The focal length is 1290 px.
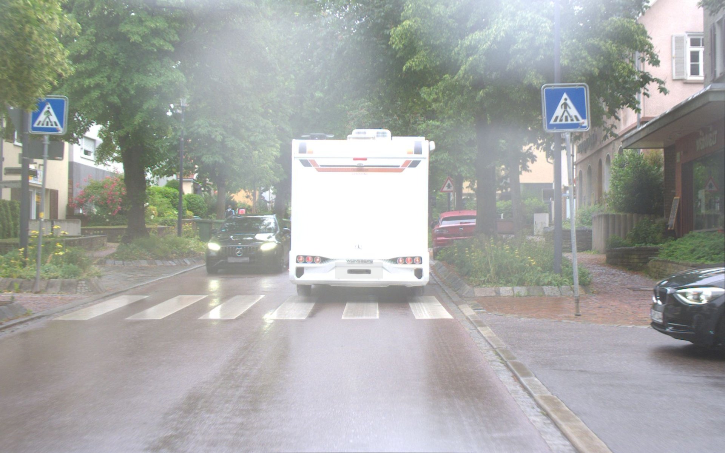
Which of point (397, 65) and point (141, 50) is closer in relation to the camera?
point (397, 65)

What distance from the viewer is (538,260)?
2277 centimetres

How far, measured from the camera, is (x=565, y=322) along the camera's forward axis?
1669cm

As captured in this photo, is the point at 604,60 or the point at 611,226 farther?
the point at 611,226

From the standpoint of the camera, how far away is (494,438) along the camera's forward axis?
28.1 ft

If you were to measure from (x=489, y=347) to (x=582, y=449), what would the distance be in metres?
5.68

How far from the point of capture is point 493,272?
2347 cm

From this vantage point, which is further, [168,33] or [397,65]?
[168,33]

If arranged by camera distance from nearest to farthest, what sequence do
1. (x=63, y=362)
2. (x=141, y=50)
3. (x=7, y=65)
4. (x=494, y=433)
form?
(x=494, y=433), (x=63, y=362), (x=7, y=65), (x=141, y=50)

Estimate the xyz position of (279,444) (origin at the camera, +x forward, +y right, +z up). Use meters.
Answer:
(8.40, -0.52, -1.43)

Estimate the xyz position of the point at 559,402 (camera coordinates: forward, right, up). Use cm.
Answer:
(991, 153, -138)

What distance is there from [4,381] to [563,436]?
502 centimetres

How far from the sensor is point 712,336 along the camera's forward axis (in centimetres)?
1287

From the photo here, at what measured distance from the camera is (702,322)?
42.7 feet

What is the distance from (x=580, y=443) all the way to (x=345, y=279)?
11954 mm

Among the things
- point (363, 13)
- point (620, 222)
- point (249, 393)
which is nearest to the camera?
point (249, 393)

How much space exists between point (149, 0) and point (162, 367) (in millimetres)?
21068

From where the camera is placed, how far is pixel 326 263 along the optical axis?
66.4ft

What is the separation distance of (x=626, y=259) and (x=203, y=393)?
22199 millimetres

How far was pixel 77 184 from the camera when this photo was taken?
58373 mm

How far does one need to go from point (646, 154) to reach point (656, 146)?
2.05 ft

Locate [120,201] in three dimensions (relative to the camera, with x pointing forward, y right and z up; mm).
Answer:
(56687, -10500, 911)

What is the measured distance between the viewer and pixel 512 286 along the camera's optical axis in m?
22.3
